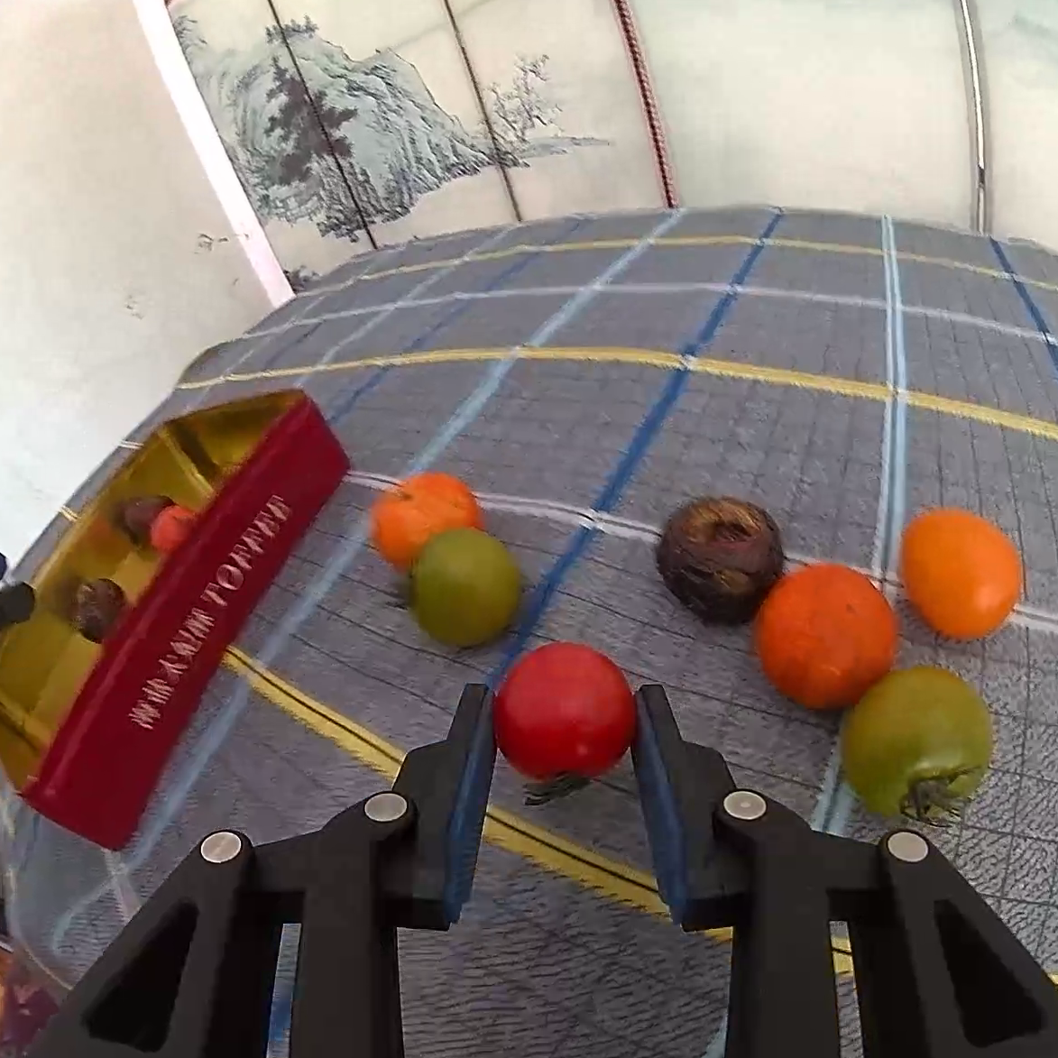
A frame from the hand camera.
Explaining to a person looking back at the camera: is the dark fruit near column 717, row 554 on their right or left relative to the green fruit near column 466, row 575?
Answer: Left
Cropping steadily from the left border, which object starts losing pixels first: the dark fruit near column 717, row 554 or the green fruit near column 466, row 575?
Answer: The green fruit
